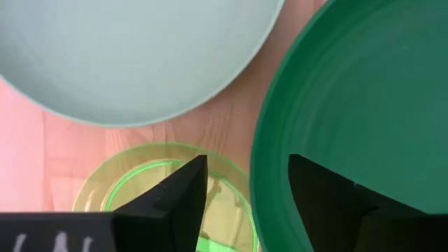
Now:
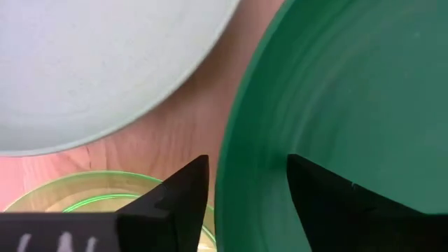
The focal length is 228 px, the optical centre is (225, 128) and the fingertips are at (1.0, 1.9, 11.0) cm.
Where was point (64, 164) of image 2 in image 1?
[134, 137]
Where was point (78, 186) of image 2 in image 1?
[143, 156]
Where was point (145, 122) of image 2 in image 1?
[194, 111]
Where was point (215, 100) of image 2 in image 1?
[249, 94]
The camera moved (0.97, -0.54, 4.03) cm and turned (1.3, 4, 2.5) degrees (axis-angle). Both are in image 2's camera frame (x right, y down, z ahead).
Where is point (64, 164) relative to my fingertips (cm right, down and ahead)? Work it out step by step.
Match in image 1: (134, 137)
Lens distortion: small
Without the rotation = (134, 137) rotated by (-1.3, -4, -2.5) degrees = (115, 147)
Shift in x = 115 - 64 = 51 px
Pixels from centre = 115 - 225 = -110 px
Depth = (focal length * move right - pixels from centre * move ahead) / shift = (228 * 0.97 - (-110) * 4.03) / 51 = (221.16 - (-443.3)) / 51 = 664.46 / 51 = 13.0 cm
Right of the camera = (x - centre x) * depth / focal length = (64 - 225) * 13.0 / 228 = -9.2 cm
Down from the camera = (y - centre y) * depth / focal length = (164 - 128) * 13.0 / 228 = 2.1 cm
From the fingertips = (right, down, depth) - fingertips = (-9.2, 2.1, 13.0) - (1.0, 1.9, 11.0) = (-10.2, 0.2, 2.0) cm
Between the fingers? no
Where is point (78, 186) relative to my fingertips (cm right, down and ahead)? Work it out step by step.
Match in image 1: (143, 156)
Lens distortion: small
Without the rotation = (143, 156) rotated by (-1.3, -4, -2.5) degrees = (126, 166)
Shift in x = 126 - 78 = 48 px
Pixels from centre = 126 - 225 = -99 px
Depth = (focal length * move right - pixels from centre * move ahead) / shift = (228 * 0.97 - (-99) * 4.03) / 48 = (221.16 - (-398.97)) / 48 = 620.13 / 48 = 12.9 cm
Right of the camera = (x - centre x) * depth / focal length = (78 - 225) * 12.9 / 228 = -8.3 cm
Down from the camera = (y - centre y) * depth / focal length = (186 - 128) * 12.9 / 228 = 3.3 cm
From the fingertips = (right, down, depth) - fingertips = (-8.3, 3.3, 12.9) - (1.0, 1.9, 11.0) = (-9.3, 1.4, 1.9) cm
Between the fingers? no
